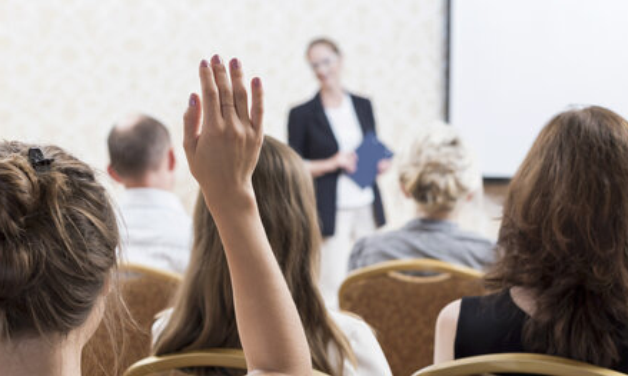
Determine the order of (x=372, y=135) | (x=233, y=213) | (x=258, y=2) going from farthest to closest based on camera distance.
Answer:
(x=258, y=2) → (x=372, y=135) → (x=233, y=213)

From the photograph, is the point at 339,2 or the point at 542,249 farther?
the point at 339,2

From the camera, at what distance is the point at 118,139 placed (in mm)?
3225

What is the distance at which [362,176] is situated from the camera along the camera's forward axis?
5086 millimetres

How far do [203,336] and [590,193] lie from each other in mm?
784

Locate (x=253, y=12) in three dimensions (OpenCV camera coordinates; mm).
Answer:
(-400, -1170, 6079)

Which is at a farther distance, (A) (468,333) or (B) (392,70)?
(B) (392,70)

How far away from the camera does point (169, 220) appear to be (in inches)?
121

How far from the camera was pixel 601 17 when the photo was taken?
5.81 m

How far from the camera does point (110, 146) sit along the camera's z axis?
10.5ft

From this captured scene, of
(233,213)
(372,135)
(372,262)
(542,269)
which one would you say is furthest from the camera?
(372,135)

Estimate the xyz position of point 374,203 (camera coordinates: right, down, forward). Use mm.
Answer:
(362, 95, 5520)

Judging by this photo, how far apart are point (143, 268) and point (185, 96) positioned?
375 centimetres

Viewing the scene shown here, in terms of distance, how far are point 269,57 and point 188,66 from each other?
564 millimetres

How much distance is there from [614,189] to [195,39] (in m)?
4.72

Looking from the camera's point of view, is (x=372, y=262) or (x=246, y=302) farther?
(x=372, y=262)

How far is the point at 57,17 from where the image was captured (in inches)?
242

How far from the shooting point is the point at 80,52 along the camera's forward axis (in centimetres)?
617

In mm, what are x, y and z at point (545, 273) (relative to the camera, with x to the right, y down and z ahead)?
(448, 166, 1772)

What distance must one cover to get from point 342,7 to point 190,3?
101 cm

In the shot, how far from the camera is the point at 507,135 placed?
19.6ft

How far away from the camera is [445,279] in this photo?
102 inches

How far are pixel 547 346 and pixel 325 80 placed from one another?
12.7 feet
